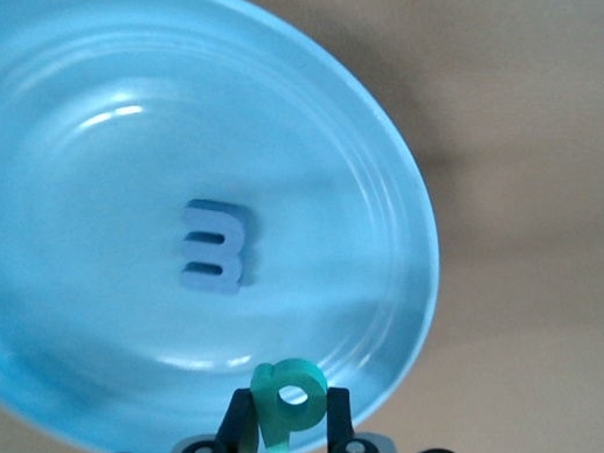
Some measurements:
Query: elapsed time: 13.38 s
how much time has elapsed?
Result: 13.38 seconds
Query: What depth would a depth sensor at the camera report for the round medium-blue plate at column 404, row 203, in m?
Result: 0.150 meters.
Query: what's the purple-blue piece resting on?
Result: it's lying on the round blue plate.
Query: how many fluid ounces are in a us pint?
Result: there are 16 us fluid ounces in a us pint.
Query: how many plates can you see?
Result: just one
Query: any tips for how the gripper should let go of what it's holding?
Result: lower it close to the surface first, then open the jaws slowly so it doesn't bounce or roll away.
